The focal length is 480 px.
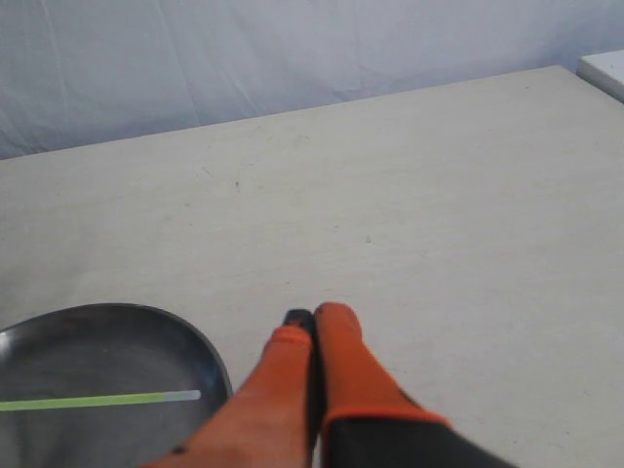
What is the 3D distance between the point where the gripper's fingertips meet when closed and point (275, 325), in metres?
0.247

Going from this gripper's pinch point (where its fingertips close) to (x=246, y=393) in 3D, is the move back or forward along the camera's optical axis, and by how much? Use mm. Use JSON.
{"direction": "back", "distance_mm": 41}

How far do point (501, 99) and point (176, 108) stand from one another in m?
0.443

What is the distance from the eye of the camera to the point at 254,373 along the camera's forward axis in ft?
0.283

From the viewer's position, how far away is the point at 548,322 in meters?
0.329

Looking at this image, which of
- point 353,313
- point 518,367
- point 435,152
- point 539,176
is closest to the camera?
point 518,367

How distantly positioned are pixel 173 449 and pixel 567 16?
2.278 feet

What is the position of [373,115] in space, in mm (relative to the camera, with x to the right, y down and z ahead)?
(83, -129, 626)

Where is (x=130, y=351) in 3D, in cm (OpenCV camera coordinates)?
(-13.2, 10.1, 35.7)

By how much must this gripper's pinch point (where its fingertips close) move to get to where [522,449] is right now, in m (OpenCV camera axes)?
(0.114, 0.095, 0.144)

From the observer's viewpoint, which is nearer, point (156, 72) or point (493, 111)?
point (493, 111)

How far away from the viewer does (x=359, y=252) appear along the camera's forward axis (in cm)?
41.3

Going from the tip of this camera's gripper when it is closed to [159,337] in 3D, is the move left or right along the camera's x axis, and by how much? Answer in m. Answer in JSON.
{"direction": "left", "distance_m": 0.113}

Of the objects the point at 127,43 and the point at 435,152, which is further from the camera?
the point at 127,43

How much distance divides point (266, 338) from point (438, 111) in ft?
1.277

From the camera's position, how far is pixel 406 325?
13.49 inches

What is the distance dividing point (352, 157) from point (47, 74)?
0.446 meters

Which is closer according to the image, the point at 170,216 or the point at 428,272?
the point at 428,272

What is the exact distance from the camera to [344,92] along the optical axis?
27.24 inches

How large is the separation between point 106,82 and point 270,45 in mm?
236

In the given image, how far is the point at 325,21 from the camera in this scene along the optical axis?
0.636 meters

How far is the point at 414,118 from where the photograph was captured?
60.2 cm

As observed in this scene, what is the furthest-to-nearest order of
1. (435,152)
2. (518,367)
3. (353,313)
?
(435,152) > (353,313) > (518,367)

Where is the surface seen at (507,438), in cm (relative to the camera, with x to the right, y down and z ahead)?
(11.0, 12.5, 27.0)

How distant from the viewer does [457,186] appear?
0.469 meters

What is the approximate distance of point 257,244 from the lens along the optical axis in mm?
442

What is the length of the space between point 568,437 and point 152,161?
521 mm
